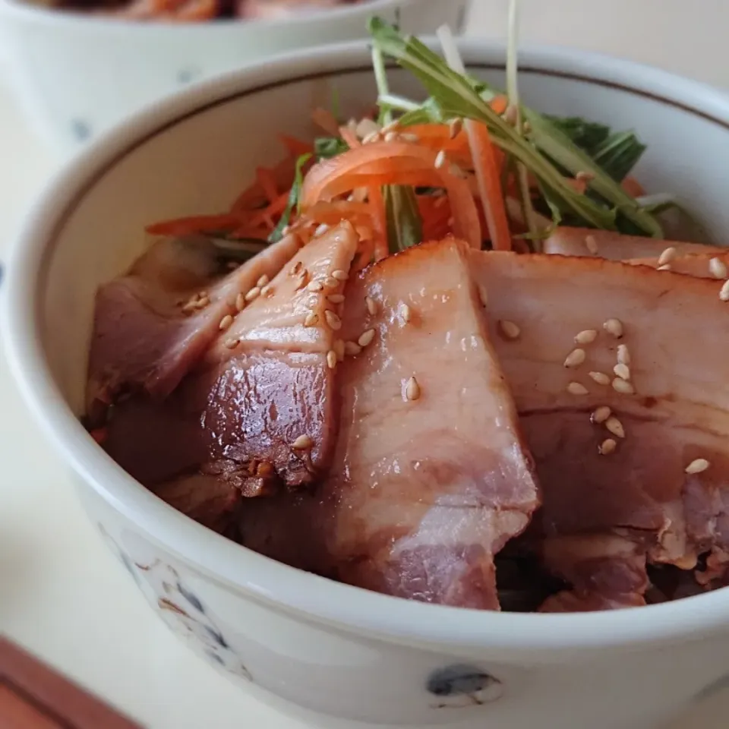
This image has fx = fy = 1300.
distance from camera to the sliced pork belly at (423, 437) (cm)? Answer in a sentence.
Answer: The sliced pork belly at (423, 437) has a depth from the camera of 19.8 cm.
